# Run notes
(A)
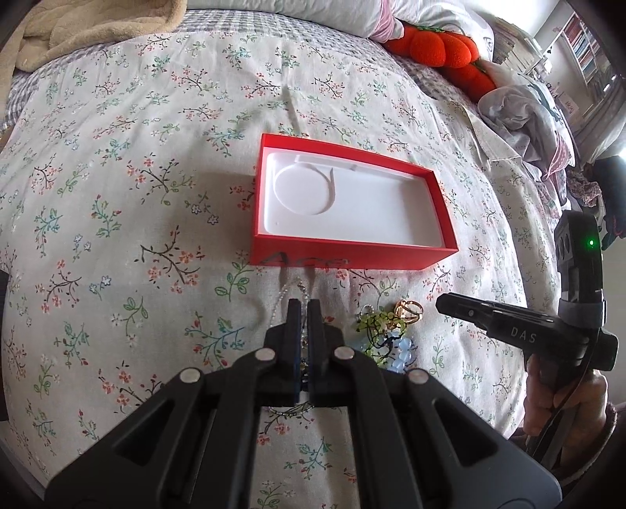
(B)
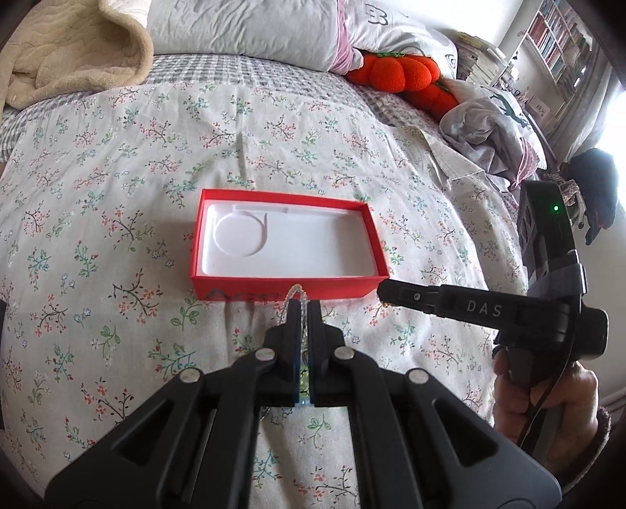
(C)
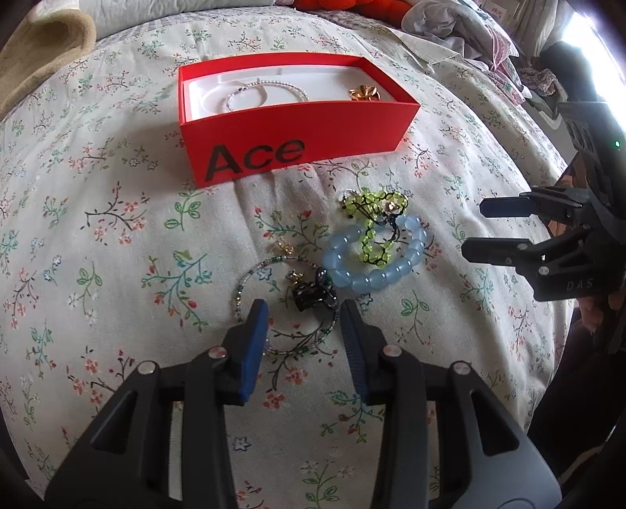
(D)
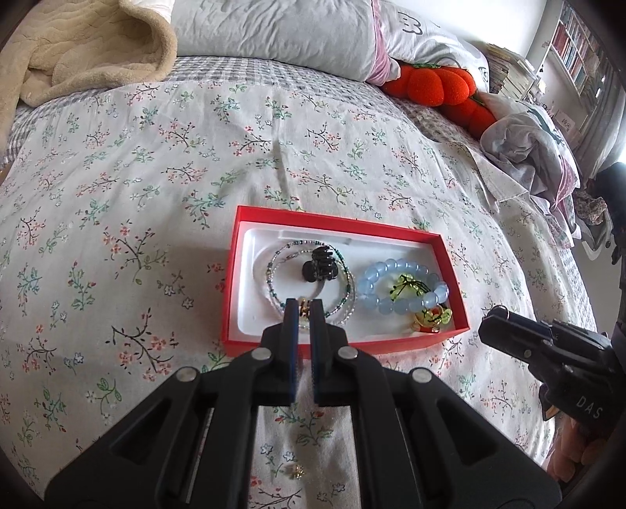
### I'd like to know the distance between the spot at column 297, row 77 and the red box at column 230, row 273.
502mm.

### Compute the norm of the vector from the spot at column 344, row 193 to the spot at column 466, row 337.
218mm.

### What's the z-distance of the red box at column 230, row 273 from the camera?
130mm.

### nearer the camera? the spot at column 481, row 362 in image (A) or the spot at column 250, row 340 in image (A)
The spot at column 250, row 340 in image (A).

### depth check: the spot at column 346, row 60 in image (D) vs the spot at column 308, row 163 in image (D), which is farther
The spot at column 346, row 60 in image (D).

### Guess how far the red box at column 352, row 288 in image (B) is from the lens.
230mm.

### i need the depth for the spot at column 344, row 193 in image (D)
272mm.

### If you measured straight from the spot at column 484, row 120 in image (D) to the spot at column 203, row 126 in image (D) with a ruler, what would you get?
835mm.

